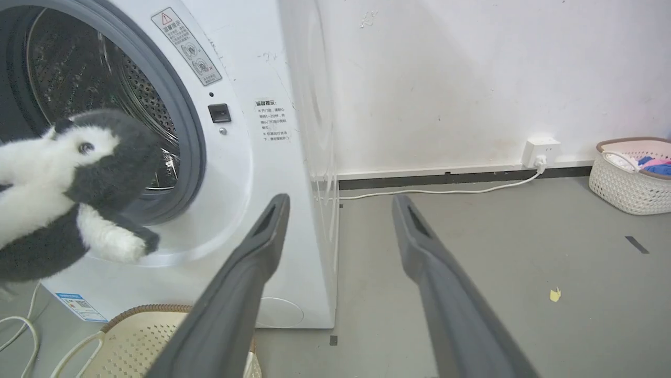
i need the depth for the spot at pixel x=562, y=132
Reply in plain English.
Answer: The distance between the lens and the spot at pixel x=562, y=132 is 812 millimeters.
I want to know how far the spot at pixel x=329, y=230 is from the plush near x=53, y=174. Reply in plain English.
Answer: The segment joining the spot at pixel x=329, y=230 and the plush near x=53, y=174 has a length of 407 millimeters.
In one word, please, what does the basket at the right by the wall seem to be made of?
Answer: Plastic
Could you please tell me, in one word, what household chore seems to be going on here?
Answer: Laundry
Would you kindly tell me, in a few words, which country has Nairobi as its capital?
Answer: It is Kenya.
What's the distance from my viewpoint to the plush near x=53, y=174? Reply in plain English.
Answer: In this image, the depth of the plush near x=53, y=174 is roughly 234 millimeters.
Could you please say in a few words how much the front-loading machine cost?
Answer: Sorry, the photo can't tell.
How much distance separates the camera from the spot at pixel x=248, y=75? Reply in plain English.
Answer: The spot at pixel x=248, y=75 sits 260 millimeters from the camera.
